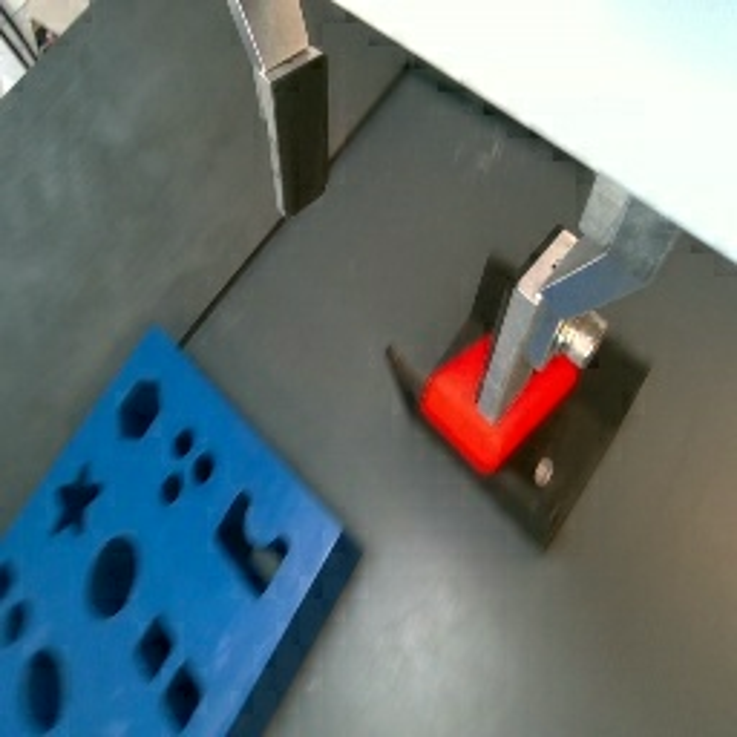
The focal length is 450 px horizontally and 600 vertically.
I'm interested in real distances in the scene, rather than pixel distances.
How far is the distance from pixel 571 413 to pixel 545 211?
0.140 metres

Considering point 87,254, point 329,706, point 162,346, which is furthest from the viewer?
point 87,254

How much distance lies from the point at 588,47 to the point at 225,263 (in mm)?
410

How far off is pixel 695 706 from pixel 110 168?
51.1cm

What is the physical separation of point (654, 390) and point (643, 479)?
4.9cm

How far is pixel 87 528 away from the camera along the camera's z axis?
333 mm

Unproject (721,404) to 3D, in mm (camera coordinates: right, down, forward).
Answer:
(232, 16, 286)

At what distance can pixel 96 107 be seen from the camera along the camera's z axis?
1.284 ft

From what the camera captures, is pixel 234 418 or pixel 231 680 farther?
pixel 234 418

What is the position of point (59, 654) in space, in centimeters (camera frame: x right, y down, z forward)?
(-20.4, 14.4, 30.3)

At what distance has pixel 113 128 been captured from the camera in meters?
0.397

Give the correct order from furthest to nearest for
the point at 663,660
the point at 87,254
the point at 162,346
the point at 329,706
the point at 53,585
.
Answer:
the point at 87,254
the point at 162,346
the point at 53,585
the point at 329,706
the point at 663,660

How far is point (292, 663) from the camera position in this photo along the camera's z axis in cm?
29.1

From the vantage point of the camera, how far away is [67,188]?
0.391 m

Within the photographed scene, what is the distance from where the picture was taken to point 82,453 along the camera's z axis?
0.360 m

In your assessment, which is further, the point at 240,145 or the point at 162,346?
the point at 240,145

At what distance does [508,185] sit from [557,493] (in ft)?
0.688

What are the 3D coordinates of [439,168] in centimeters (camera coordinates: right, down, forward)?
(7.4, -14.4, 42.4)

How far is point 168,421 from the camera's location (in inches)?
13.64

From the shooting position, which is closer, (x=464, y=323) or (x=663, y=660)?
(x=663, y=660)

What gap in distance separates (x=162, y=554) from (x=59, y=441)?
0.178 meters

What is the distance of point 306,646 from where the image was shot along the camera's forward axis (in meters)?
0.299

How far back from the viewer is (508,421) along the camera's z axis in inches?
9.81
